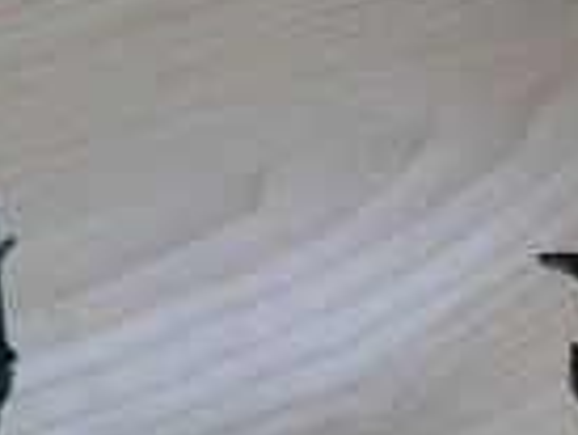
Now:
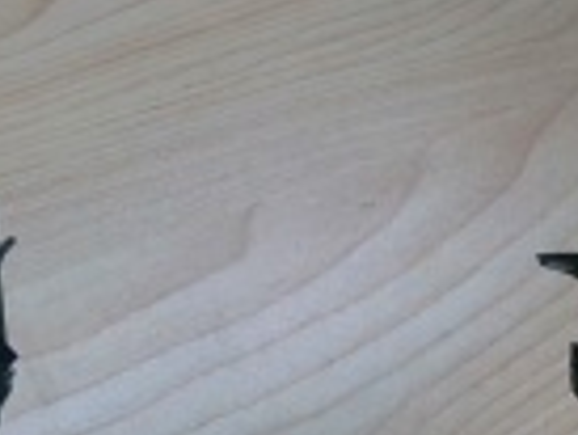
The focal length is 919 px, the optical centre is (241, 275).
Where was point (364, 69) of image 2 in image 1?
[375, 38]
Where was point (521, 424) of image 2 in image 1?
[519, 368]
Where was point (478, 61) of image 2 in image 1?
[486, 31]
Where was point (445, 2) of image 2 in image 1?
out of view
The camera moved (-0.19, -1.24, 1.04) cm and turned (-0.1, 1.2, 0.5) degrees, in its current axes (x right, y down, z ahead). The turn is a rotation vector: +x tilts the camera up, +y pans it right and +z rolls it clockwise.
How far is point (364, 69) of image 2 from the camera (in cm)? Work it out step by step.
Same point in image 1: (375, 38)
Lens distortion: small
With the camera's turn undone = (375, 38) rotated by (0.1, -1.2, -0.5) degrees = (353, 36)
Parallax in y = 36 − 69 = -33 px
Pixels from centre = 36 − 275 = -239 px
Depth = (focal length × move down − pixels from centre × move ahead) ÷ parallax = (919 × (-1.24) − (-239) × 1.04) ÷ (-33) = (-1139.56 − (-248.56)) ÷ (-33) = -891 ÷ (-33) = 27.0 cm
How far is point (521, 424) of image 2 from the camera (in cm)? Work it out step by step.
Same point in image 1: (519, 368)
Lens distortion: small
With the camera's turn undone = (519, 368) rotated by (0.1, -1.2, -0.5) degrees = (499, 363)
Parallax in y = 363 − 424 = -61 px
Pixels from centre = 363 − 275 = 88 px
Depth = (focal length × move down − pixels from centre × move ahead) ÷ parallax = (919 × (-1.24) − 88 × 1.04) ÷ (-61) = (-1139.56 − 91.52) ÷ (-61) = -1231.08 ÷ (-61) = 20.2 cm
